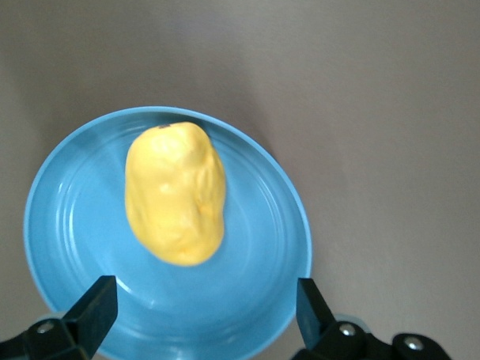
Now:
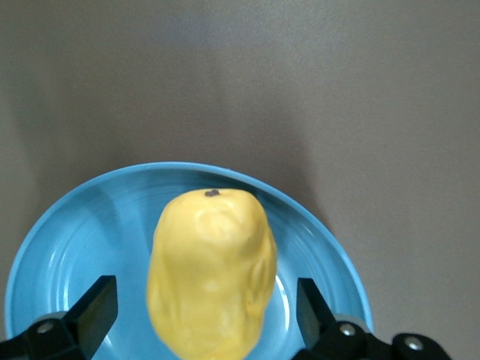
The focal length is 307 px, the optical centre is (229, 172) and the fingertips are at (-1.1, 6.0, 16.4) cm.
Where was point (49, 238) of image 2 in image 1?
[55, 177]
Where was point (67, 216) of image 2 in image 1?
[67, 158]
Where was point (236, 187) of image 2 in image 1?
[186, 120]
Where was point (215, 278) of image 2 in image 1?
[169, 182]
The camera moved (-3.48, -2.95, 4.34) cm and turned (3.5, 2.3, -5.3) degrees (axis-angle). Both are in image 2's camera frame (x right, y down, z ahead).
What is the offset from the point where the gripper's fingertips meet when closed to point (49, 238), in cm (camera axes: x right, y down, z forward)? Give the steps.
Same point in image 1: (55, 177)
Lens distortion: small
With the camera's turn undone = (55, 177) rotated by (-3.5, -2.3, 5.3) degrees = (38, 179)
Shift in y = 179 - 238 = -59 px
Pixels from centre = 179 - 172 = 7 px
Depth = (focal length * move down - pixels from centre * move ahead) / shift = (307 * (-2.95) - 7 * 4.34) / (-59) = (-905.65 - 30.38) / (-59) = -936.03 / (-59) = 15.9 cm
Right of the camera = (x - centre x) * depth / focal length = (49 - 229) * 15.9 / 307 = -9.3 cm
Down from the camera = (y - centre y) * depth / focal length = (238 - 172) * 15.9 / 307 = 3.4 cm
Offset = (right, down, depth) - fingertips = (-9.3, 3.4, 15.9) - (-1.1, 6.0, 16.4) = (-8.2, -2.6, -0.5) cm
If I closed now, would that point be between the fingertips? no
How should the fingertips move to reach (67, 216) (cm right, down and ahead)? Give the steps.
Same point in image 1: (67, 158)
Lens distortion: small
With the camera's turn undone = (67, 158) rotated by (-3.5, -2.3, 5.3) degrees = (53, 161)
Shift in y = 161 - 216 = -55 px
Pixels from centre = 161 - 172 = -11 px
Depth = (focal length * move down - pixels from centre * move ahead) / shift = (307 * (-2.95) - (-11) * 4.34) / (-55) = (-905.65 - (-47.74)) / (-55) = -857.91 / (-55) = 15.6 cm
Right of the camera = (x - centre x) * depth / focal length = (67 - 229) * 15.6 / 307 = -8.2 cm
Down from the camera = (y - centre y) * depth / focal length = (216 - 172) * 15.6 / 307 = 2.2 cm
Offset = (right, down, depth) - fingertips = (-8.2, 2.2, 15.6) - (-1.1, 6.0, 16.4) = (-7.1, -3.8, -0.8) cm
If I closed now, would that point be between the fingertips? no
